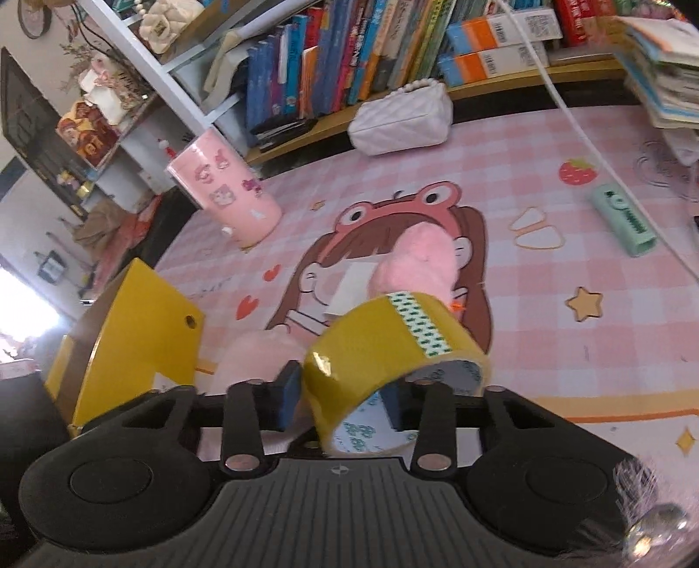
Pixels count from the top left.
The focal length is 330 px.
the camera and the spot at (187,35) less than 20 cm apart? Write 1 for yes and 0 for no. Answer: 0
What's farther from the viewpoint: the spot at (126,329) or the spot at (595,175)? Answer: The spot at (126,329) is further.
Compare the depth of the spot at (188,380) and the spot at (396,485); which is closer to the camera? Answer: The spot at (396,485), by the look of it.
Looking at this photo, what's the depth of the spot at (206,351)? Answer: It's about 33.9 cm away.
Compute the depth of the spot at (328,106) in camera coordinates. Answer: Close to 50.2 cm.
